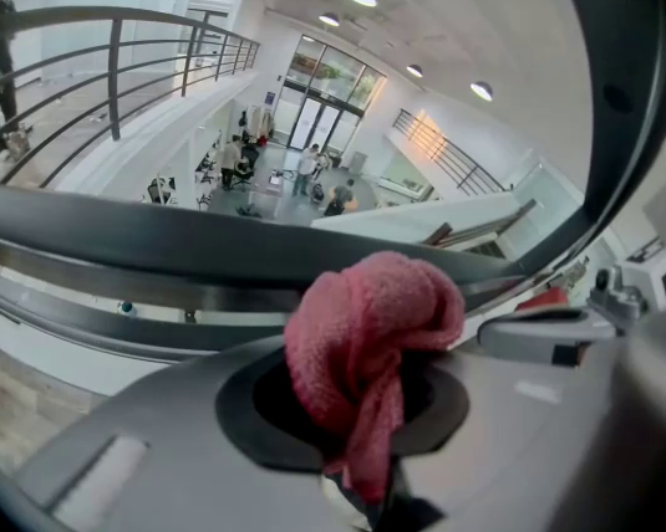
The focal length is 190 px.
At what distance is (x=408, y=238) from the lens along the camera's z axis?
2.86 metres

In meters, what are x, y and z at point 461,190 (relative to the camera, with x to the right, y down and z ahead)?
(3.494, -1.949, 4.208)

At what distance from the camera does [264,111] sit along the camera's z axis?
195.97 inches

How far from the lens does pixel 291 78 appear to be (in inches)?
177.73

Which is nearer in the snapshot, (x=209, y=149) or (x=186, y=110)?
(x=186, y=110)

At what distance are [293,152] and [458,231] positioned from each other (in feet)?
23.21

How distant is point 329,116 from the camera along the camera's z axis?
6.05 meters

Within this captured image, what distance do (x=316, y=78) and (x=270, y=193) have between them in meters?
5.06

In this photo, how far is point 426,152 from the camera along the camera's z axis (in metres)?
5.11

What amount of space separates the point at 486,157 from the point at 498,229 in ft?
6.79

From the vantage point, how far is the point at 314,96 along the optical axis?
17.219 ft

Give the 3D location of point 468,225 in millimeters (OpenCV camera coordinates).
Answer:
(2513, -684, 2956)

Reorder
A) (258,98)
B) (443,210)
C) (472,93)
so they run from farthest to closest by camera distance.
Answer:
(258,98) > (472,93) > (443,210)

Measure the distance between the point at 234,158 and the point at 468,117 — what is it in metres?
6.63

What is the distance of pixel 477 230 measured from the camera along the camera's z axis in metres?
3.08

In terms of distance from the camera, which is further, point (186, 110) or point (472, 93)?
point (472, 93)

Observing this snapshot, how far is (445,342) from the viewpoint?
0.09 metres
